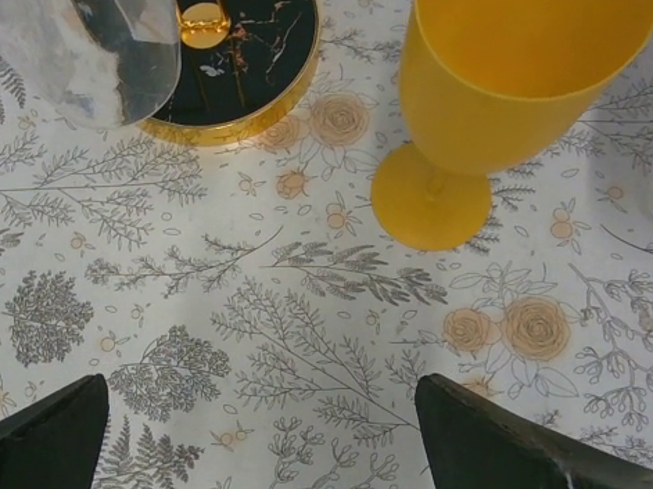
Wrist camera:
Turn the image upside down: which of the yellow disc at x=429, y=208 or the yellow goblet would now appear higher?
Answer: the yellow disc
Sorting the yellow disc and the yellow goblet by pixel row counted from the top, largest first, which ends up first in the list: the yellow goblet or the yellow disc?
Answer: the yellow disc
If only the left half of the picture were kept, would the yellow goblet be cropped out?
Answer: yes
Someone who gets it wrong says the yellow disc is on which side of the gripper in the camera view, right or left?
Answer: left
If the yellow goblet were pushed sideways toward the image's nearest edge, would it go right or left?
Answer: right
